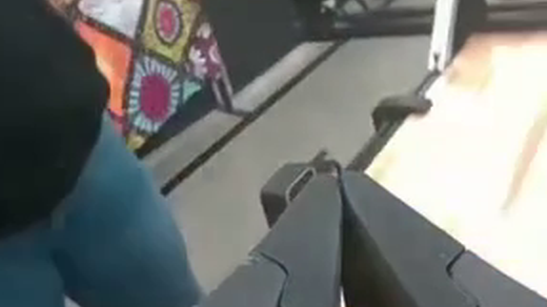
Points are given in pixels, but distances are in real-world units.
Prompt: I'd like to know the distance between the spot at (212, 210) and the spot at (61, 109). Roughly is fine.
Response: Approx. 167 cm

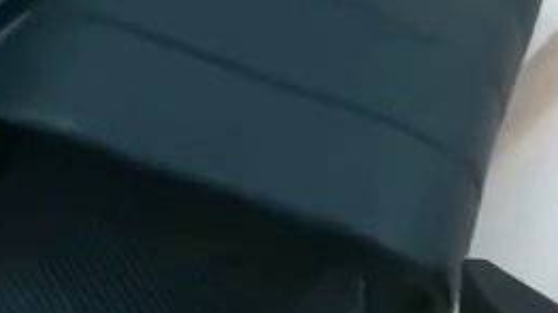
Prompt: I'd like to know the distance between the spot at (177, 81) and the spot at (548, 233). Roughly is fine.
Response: Approx. 11 cm

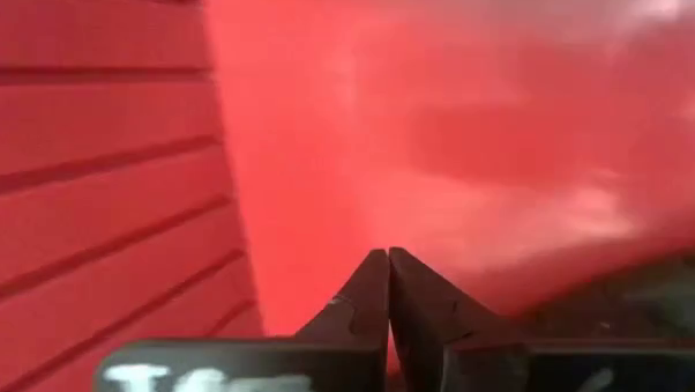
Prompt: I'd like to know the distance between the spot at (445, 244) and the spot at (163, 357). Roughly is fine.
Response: Approx. 13 cm

